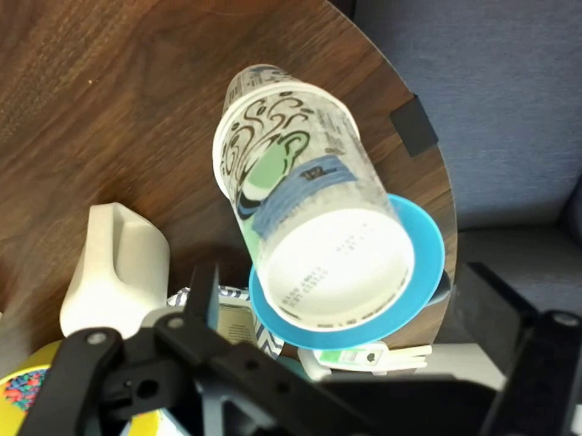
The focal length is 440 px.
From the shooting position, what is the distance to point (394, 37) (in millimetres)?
1099

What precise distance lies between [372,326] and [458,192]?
0.985 m

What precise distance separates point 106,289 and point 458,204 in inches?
49.52

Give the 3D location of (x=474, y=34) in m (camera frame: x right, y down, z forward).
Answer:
(0.439, -0.442, 1.111)

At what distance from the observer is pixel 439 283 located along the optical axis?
0.473 m

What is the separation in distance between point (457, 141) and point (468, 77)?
174mm

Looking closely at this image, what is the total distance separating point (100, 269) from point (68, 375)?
0.802ft

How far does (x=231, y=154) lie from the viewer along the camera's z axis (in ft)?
0.784

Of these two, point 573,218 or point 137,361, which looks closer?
point 137,361

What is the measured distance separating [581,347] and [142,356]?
4.00 inches

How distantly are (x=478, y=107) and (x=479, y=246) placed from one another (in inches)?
17.44

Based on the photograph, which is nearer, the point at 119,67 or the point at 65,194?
the point at 119,67

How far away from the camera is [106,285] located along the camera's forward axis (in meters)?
0.311

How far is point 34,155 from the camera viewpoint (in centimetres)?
35.7

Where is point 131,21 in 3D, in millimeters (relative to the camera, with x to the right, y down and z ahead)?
(-118, -145, 321)

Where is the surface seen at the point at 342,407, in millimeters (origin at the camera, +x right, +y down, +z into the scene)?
(9, 32, 76)

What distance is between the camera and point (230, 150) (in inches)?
9.62

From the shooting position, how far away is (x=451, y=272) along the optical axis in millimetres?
534

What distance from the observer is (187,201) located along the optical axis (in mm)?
410

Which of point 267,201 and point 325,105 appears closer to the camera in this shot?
point 267,201

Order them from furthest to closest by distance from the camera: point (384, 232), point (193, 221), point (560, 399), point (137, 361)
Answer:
point (193, 221) > point (384, 232) > point (137, 361) > point (560, 399)

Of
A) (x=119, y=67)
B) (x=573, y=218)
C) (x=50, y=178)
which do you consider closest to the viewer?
(x=119, y=67)

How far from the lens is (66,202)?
38.5 centimetres
